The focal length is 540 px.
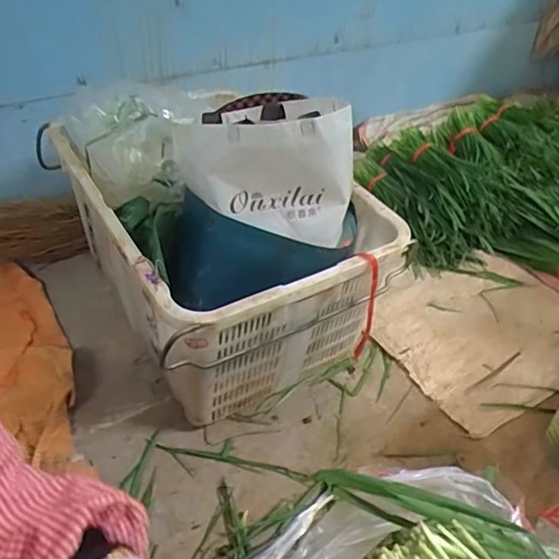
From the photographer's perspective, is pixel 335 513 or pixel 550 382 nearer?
pixel 335 513

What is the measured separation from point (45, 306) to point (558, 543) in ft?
3.675

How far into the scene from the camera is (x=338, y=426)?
3.462ft

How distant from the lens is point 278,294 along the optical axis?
2.660ft

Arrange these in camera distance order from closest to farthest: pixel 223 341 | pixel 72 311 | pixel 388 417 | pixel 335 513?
pixel 335 513
pixel 223 341
pixel 388 417
pixel 72 311

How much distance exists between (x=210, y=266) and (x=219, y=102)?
55.6 centimetres

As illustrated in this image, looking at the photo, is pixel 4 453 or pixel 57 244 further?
pixel 57 244

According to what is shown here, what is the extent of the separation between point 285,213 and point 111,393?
527 mm

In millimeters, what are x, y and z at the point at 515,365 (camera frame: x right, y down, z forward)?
(526, 193, 1211)

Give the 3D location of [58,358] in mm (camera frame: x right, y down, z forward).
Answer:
(-433, 154, 1045)

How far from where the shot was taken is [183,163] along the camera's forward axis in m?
0.918

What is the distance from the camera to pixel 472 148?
1641 millimetres

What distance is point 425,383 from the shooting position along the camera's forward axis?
1158 millimetres

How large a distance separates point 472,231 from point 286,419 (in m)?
0.770

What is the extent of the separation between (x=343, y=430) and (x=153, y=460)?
1.200ft

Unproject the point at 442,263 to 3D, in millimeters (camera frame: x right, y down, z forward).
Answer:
(435, -43, 1454)

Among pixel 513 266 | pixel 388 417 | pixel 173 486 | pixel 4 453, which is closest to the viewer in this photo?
pixel 4 453

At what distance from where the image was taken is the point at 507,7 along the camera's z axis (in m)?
2.049

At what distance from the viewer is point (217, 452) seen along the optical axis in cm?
100.1

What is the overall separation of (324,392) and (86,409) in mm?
480

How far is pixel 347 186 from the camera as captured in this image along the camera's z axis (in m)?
0.872

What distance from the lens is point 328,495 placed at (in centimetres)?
52.3

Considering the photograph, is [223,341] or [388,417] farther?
[388,417]
